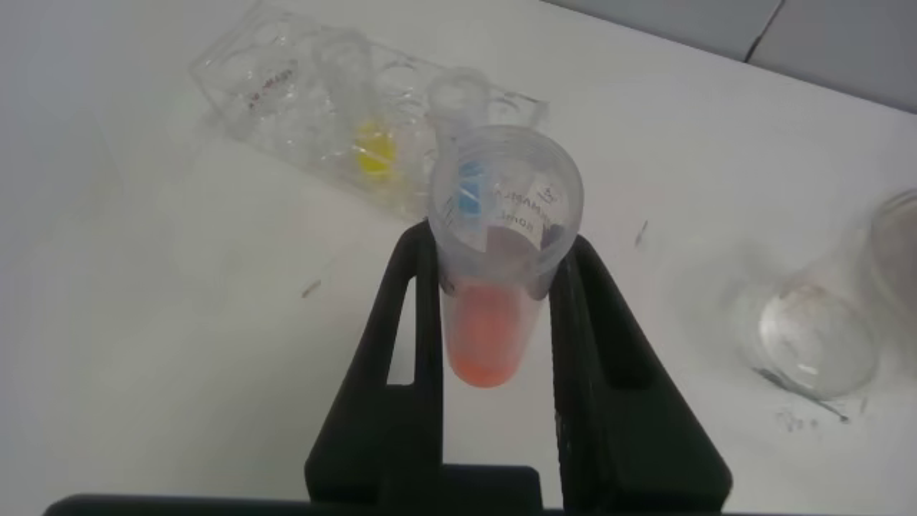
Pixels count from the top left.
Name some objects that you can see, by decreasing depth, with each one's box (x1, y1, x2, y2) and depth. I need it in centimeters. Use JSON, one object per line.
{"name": "clear plastic tray", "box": [191, 3, 546, 219], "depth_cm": 43.0}
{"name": "clear glass beaker", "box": [734, 191, 917, 400], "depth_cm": 28.3}

